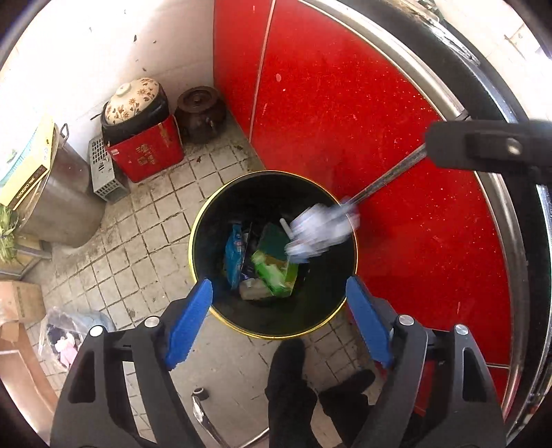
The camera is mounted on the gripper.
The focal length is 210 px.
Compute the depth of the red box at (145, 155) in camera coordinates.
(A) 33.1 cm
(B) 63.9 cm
(B) 63.9 cm
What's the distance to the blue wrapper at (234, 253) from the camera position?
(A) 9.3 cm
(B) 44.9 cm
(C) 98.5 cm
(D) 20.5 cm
(B) 44.9 cm
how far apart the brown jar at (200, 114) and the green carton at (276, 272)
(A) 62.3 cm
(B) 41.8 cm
(A) 62.3 cm
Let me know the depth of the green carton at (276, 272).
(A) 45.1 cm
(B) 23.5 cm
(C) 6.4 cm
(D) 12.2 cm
(A) 45.1 cm
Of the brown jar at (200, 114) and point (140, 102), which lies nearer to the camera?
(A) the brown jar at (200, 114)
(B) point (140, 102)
(B) point (140, 102)
